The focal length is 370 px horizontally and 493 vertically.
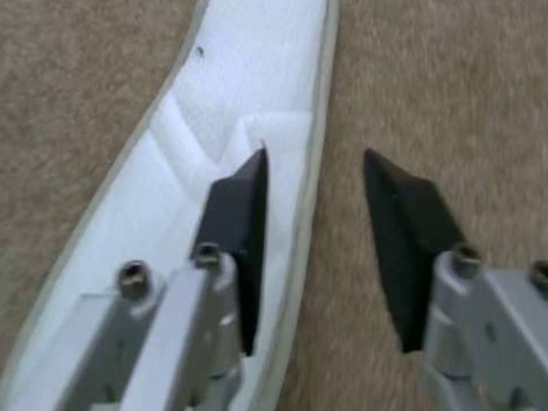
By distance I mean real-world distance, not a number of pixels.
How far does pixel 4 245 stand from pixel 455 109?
23.9 cm

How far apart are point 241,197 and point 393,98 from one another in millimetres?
124

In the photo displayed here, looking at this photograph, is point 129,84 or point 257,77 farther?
point 129,84

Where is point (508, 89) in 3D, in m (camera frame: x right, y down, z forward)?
(0.124, -0.046, 0.184)

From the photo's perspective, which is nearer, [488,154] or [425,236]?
[425,236]

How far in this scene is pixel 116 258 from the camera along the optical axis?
16.9cm

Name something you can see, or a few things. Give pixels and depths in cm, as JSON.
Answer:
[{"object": "white slipper", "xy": [243, 106], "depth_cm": 18.5}]

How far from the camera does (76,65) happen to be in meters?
0.227

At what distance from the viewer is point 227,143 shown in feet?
0.587

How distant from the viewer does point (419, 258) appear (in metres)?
0.085

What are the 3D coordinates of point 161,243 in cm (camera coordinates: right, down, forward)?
(-5.0, 1.3, 16.7)

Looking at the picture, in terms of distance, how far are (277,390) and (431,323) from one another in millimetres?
80

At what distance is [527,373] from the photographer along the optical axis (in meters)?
0.060

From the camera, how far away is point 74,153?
0.674 ft

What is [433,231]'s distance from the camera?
89 mm

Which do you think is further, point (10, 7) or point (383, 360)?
point (10, 7)

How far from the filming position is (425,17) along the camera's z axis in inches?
8.14
